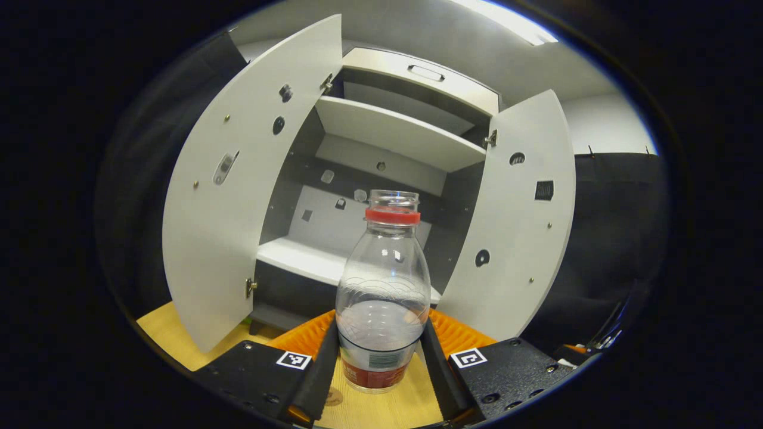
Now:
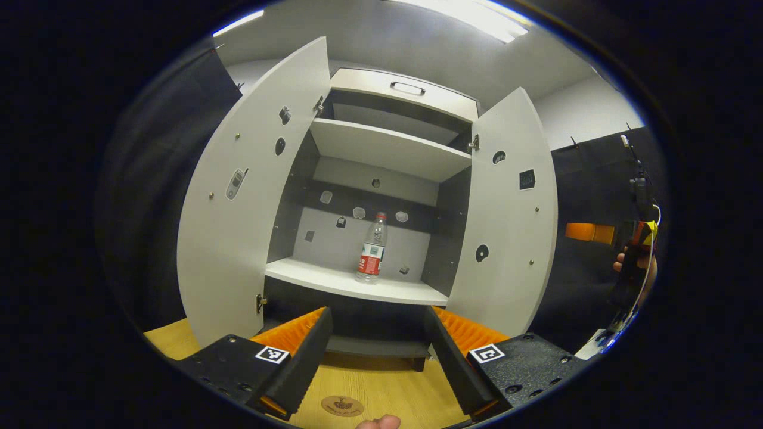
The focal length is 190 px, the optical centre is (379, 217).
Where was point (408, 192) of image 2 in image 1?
[413, 178]
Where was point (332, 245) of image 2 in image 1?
[329, 226]
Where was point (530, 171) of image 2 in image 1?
[550, 182]
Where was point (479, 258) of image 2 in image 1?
[478, 263]
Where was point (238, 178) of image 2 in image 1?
[227, 162]
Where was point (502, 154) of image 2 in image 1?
[520, 156]
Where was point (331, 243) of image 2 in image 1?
[328, 225]
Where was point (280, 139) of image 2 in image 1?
[279, 118]
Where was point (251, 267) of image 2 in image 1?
[242, 252]
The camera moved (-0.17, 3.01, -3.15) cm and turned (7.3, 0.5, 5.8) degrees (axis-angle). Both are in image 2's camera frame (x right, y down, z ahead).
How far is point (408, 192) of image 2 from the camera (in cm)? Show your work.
In image 1: (413, 178)
Lens distortion: small
With the camera's turn undone = (413, 178) rotated by (-7.3, -0.5, -5.8) degrees = (408, 200)
Parallax in y = 200 - 192 = 8 px, too small to triangulate
Depth ≈ 76.8 cm
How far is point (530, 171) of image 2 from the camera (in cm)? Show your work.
In image 1: (550, 182)
Lens distortion: too large to triangulate
Depth ≈ 28.1 cm
